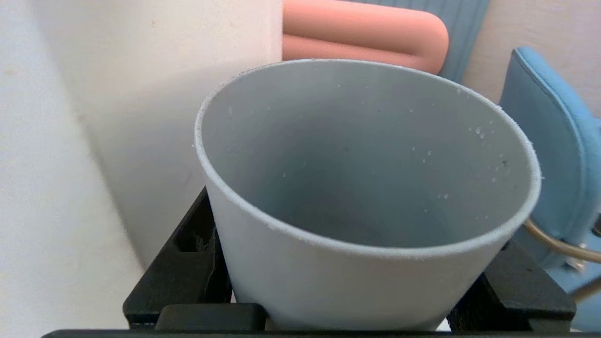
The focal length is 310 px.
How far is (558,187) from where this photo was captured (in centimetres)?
53.1

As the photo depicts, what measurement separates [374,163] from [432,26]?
948 mm

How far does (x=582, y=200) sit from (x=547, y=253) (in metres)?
0.166

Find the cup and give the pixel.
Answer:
(366, 197)

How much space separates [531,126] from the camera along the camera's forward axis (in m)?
0.590

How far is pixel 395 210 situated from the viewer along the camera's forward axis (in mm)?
122

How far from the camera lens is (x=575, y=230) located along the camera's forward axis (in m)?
0.544

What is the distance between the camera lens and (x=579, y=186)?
1.592 ft

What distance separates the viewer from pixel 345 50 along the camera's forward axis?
961 millimetres

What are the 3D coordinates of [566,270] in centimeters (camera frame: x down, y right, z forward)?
(21.5, 56.5, 66.0)

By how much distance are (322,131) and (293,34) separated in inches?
36.85

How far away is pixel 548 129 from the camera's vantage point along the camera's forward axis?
0.531 m

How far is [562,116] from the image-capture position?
0.490 metres

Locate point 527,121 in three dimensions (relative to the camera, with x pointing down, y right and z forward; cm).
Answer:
(-9.6, 44.1, 60.7)
